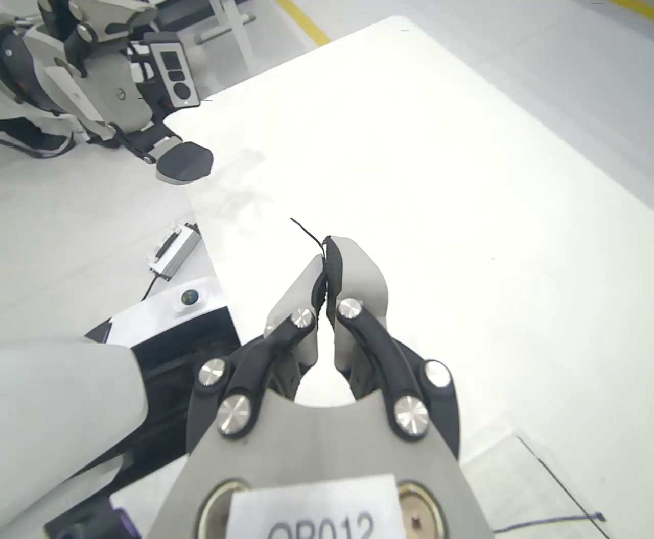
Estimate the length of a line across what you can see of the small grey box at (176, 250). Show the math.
True size ≈ 10.4 cm
Endpoints: (164, 241), (186, 258)
Apparent size = √((186 − 164)² + (258 − 241)²) = 28 px
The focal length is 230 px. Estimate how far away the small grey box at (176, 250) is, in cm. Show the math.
Distance from the camera = focal length × true size ÷ apparent size = 230 × 10.4 ÷ 28 = 85.4 cm
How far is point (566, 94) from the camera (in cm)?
104.8
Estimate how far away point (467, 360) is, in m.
0.281
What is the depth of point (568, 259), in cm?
30.5
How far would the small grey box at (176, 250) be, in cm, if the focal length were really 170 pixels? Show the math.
Distance from the camera = focal length × true size ÷ apparent size = 170 × 10.4 ÷ 28 = 63.1 cm
